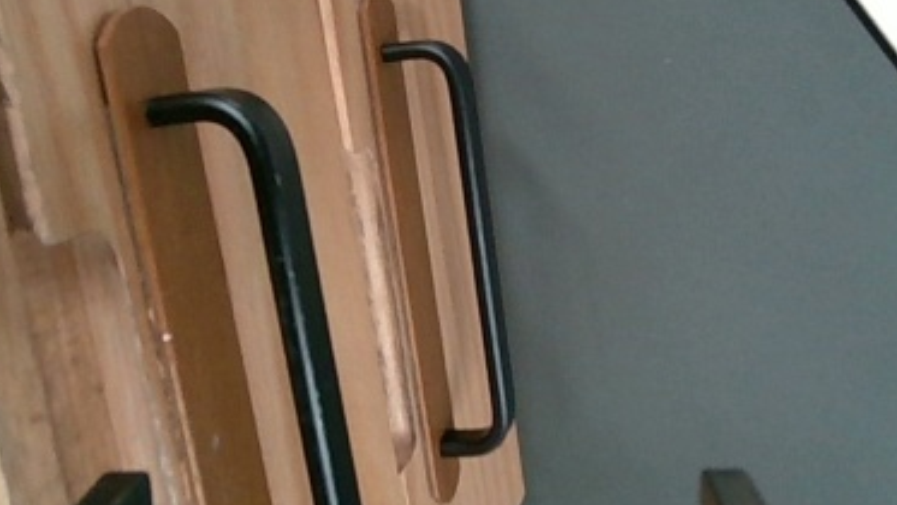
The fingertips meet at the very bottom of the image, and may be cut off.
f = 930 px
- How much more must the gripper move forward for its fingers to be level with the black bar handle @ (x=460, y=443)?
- 213 mm
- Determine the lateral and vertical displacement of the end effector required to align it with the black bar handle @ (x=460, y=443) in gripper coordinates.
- 2 mm right and 86 mm down
